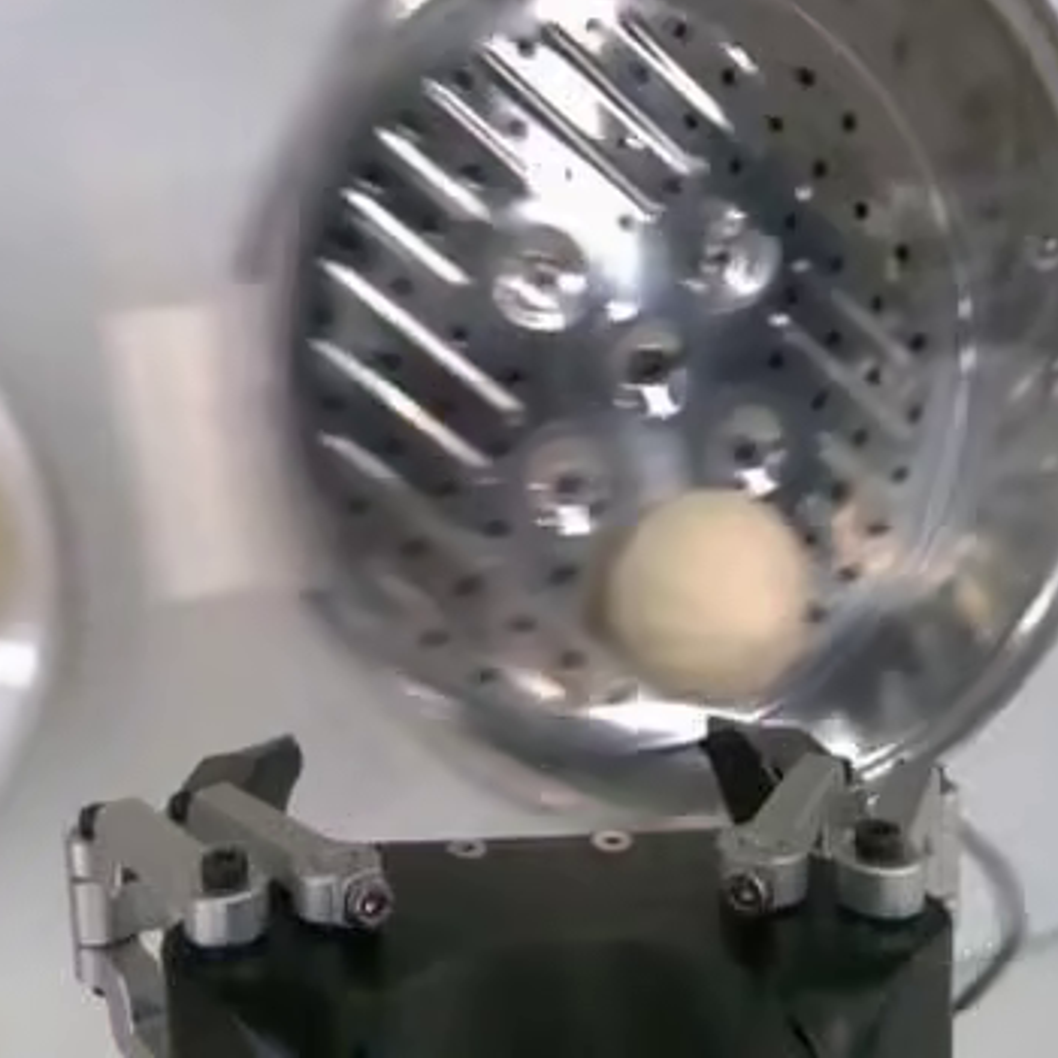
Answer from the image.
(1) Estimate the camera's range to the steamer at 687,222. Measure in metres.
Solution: 0.367 metres, roughly.
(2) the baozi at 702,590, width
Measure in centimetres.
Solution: Looks like 7.4 centimetres.
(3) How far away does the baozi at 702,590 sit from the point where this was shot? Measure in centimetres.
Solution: The baozi at 702,590 sits about 34.2 centimetres away.
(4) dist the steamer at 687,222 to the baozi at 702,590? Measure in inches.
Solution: Somewhere around 5.4 inches.
